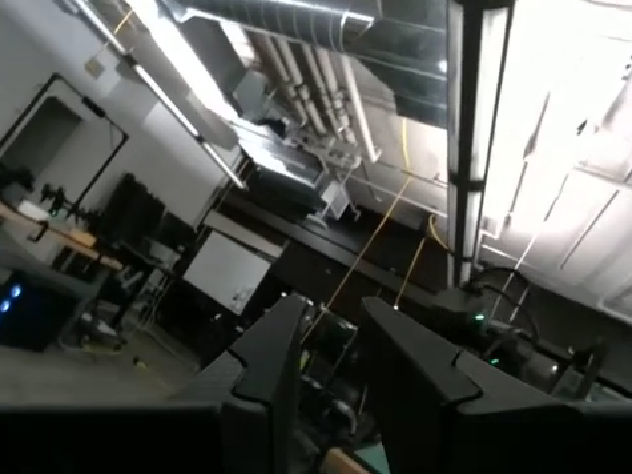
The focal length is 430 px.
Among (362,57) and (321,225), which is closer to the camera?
(362,57)

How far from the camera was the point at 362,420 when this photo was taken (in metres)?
3.862

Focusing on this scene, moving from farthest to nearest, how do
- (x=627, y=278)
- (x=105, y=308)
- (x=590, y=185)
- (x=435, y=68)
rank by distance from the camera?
(x=105, y=308)
(x=627, y=278)
(x=590, y=185)
(x=435, y=68)

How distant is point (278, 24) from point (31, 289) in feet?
7.627

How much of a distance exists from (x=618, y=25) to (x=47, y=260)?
361.4 cm

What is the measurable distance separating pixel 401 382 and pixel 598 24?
89.46 inches

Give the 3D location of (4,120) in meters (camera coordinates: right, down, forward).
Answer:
(-3.030, -1.134, 3.995)

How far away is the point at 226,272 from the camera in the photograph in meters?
5.479

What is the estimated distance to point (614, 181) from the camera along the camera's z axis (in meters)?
2.979

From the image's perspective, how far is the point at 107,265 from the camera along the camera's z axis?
336.5 centimetres

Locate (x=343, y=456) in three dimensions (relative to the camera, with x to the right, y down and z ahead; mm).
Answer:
(122, 972, 1906)

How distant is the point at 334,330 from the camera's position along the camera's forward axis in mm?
4640

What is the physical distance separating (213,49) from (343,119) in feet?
4.081

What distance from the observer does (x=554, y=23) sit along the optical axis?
1911mm

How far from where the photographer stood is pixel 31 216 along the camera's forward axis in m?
2.756

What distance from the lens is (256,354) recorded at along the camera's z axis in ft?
0.237

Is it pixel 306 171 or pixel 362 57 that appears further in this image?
pixel 306 171

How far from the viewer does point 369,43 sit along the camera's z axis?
2.229 meters

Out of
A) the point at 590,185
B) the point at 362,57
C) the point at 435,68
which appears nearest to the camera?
the point at 435,68

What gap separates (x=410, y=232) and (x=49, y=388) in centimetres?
399.3

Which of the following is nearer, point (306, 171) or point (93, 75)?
point (93, 75)

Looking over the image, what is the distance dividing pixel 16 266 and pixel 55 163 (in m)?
1.195

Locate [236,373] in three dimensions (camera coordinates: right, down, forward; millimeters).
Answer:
(-12, 21, 66)
